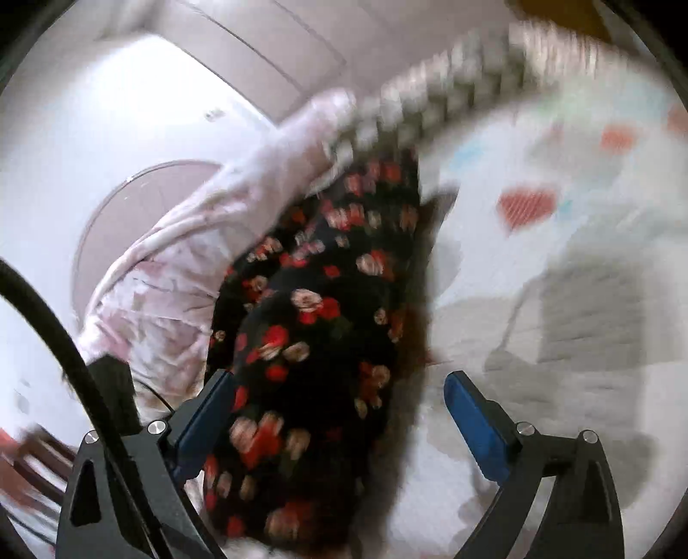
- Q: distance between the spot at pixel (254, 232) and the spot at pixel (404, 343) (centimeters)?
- 45.4 cm
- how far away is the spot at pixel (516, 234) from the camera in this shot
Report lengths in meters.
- 0.175 m
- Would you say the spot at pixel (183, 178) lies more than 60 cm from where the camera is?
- yes
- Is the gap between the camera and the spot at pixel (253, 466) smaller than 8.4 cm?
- no
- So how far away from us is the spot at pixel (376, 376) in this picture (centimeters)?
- 15.8 cm
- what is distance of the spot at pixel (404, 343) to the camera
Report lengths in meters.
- 0.198 m
